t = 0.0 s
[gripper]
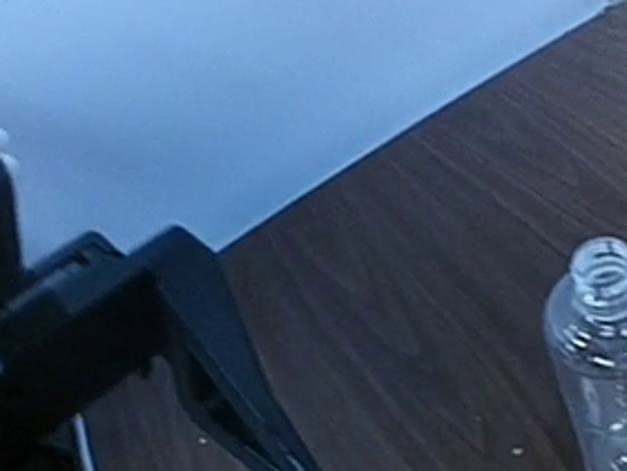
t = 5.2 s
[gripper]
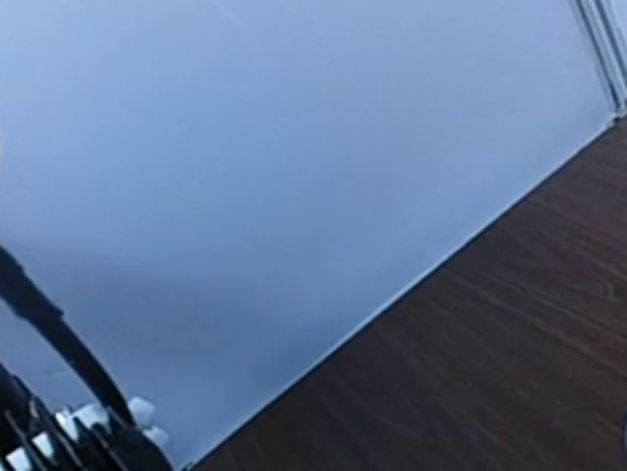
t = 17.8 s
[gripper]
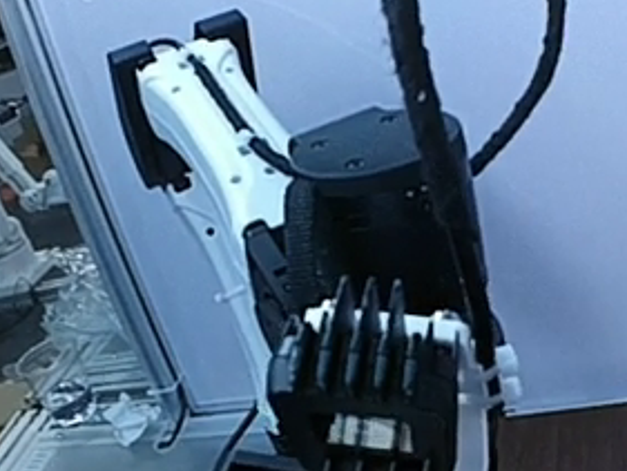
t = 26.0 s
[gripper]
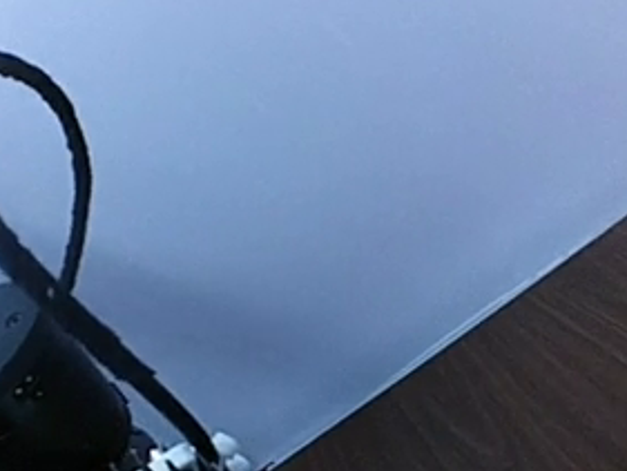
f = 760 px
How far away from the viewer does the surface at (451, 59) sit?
70.9 cm
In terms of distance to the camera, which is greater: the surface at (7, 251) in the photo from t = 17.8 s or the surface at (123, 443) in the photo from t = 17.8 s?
The surface at (7, 251) in the photo from t = 17.8 s
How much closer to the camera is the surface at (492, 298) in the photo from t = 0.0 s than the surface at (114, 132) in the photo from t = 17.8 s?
18.9 cm
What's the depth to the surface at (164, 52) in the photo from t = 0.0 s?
66.7 cm
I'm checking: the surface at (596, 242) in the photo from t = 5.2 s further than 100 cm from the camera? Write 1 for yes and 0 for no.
0
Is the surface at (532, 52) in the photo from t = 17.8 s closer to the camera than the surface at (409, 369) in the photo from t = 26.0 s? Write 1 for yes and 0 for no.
1
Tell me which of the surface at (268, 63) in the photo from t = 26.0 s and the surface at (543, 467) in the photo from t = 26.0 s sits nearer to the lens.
The surface at (543, 467) in the photo from t = 26.0 s
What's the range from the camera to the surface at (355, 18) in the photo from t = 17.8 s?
62.7 cm
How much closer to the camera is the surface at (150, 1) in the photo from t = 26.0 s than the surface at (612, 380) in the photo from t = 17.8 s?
10.5 cm
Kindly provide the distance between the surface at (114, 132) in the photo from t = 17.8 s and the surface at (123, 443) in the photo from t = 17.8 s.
35.4 cm
